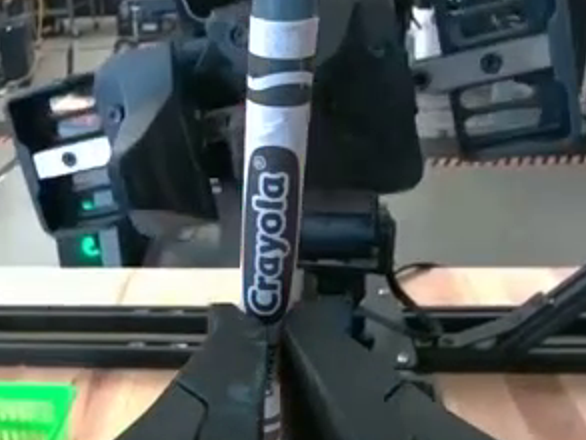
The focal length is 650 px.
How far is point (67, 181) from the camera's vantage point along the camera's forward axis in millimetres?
232

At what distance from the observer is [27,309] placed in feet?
1.99

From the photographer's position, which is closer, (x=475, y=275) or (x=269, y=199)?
(x=269, y=199)

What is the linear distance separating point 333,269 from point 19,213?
2931mm

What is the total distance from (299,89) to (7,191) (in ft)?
11.88

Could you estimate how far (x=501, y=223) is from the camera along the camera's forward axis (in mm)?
2926

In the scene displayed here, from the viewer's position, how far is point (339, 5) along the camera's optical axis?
0.600 ft

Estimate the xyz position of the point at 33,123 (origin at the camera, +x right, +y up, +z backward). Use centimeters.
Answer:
(-9.5, 3.5, -22.6)

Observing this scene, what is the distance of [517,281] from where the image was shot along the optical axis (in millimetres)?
694

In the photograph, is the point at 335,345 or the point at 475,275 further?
the point at 475,275

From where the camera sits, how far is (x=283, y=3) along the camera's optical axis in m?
0.09

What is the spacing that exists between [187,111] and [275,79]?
0.11 meters

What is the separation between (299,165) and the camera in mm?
93

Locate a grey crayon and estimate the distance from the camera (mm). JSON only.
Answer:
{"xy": [267, 177], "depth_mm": 92}

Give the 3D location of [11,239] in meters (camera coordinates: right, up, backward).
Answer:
(-1.287, -0.086, -2.822)

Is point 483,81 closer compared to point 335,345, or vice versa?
point 335,345

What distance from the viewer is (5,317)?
590mm

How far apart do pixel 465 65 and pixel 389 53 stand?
27 millimetres
